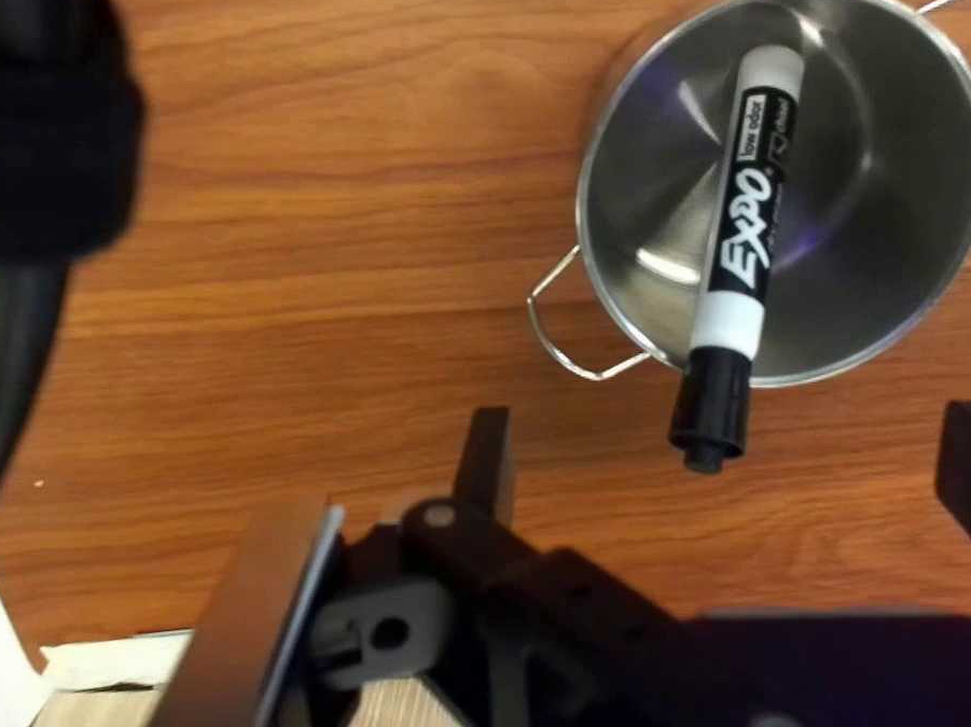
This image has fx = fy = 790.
Question: Tell me the width of the marker in the real world. I need it in inches.
Answer: about 0.6 inches

Question: How long is the marker, as best you can tell (inches)?
Answer: about 4.7 inches

Question: Depth reading at the metal cup (inches)?
Answer: about 9.0 inches

